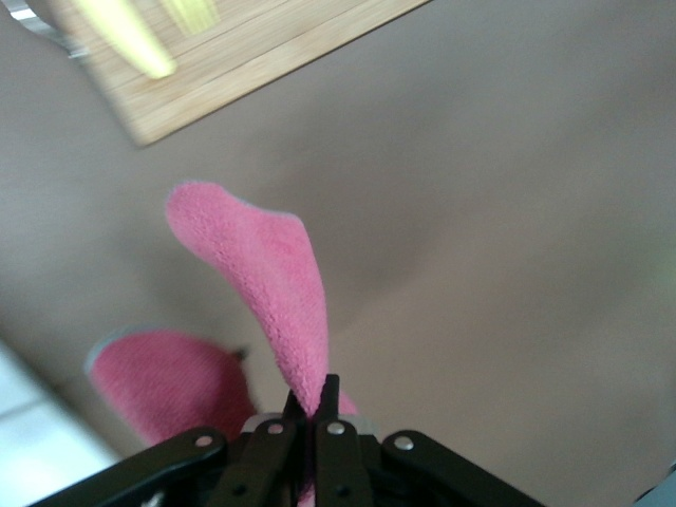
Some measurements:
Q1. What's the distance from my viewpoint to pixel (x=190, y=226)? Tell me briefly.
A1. It's 14.4 centimeters away.

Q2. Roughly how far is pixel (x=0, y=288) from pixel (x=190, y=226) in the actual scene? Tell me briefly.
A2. It's about 25.7 centimeters.

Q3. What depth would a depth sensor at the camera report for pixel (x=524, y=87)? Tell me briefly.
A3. 38.9 centimeters from the camera.

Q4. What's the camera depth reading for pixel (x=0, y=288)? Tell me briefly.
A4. 30.2 centimeters from the camera.

